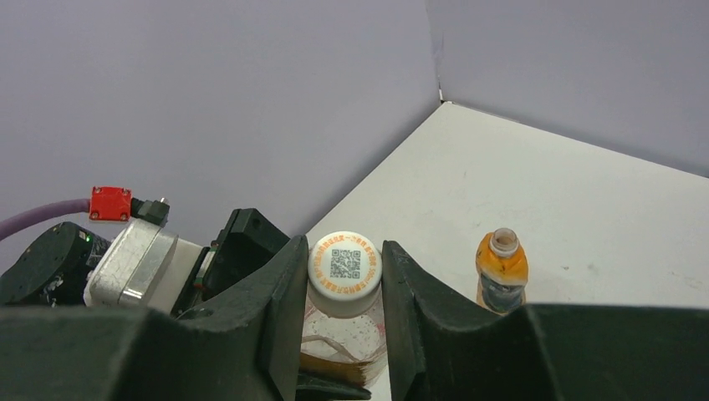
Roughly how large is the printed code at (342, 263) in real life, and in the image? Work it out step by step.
Actual span ≈ 1.1 cm
Opposite edges: (330, 263), (359, 264)
Apparent span = √((359 - 330)² + (264 - 263)²) = 29 px
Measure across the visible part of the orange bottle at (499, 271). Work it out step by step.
Actual span ≈ 5.7 cm
Opposite edges: (477, 271), (527, 271)
Apparent span = 527 - 477 = 50 px
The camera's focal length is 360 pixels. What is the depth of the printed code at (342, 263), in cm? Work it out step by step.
Depth = focal length · actual span / apparent span = 360 · 1.1 / 29 = 13.7 cm
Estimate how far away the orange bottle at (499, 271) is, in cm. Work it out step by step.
Depth = focal length · actual span / apparent span = 360 · 5.7 / 50 = 41.0 cm
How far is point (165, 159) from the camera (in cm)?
54.1
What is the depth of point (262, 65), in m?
0.58
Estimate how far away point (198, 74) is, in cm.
52.2
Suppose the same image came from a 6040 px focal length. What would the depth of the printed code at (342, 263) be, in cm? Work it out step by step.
Depth = focal length · actual span / apparent span = 6040 · 1.1 / 29 = 229.1 cm
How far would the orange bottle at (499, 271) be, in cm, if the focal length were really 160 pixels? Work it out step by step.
Depth = focal length · actual span / apparent span = 160 · 5.7 / 50 = 18.2 cm
